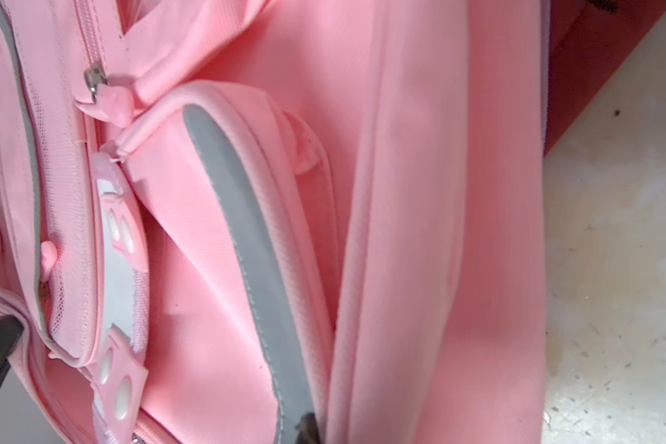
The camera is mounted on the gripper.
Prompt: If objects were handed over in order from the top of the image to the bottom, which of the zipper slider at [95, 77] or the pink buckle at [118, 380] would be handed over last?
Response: the pink buckle

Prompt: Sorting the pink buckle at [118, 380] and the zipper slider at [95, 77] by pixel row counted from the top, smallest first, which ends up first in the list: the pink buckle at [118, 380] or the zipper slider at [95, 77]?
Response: the zipper slider

